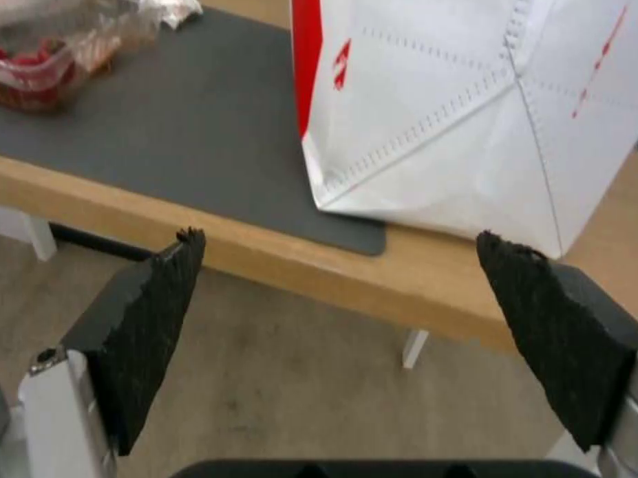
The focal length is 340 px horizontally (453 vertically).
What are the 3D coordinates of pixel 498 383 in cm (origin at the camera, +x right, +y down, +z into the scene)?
(65.8, 39.8, 123.3)

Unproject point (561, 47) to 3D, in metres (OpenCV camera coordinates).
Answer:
(0.129, -0.077, 0.180)

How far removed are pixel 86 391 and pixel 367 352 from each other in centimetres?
118.3

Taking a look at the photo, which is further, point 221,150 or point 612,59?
point 221,150

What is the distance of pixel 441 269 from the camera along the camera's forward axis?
0.235 meters

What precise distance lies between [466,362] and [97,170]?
51.51 inches

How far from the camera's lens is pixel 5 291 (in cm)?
107.8

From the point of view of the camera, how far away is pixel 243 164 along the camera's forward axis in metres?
0.270

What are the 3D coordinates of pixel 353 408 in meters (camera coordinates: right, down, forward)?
(0.107, 0.398, 1.049)

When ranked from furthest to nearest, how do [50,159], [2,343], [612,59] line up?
[2,343], [50,159], [612,59]

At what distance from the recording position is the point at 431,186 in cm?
22.4

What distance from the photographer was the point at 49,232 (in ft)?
3.888

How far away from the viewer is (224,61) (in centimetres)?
40.4

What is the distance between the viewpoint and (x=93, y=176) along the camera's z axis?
22.8 cm

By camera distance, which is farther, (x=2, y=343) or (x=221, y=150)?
(x=2, y=343)

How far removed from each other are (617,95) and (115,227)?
30.8 cm

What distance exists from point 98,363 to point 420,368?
1244mm

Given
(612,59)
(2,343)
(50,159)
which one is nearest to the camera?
(612,59)

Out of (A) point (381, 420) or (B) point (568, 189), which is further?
(A) point (381, 420)

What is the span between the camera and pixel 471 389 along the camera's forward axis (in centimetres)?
119.6

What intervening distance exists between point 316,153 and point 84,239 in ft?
4.376

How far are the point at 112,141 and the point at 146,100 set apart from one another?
64 millimetres

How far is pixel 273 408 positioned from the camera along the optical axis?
989mm
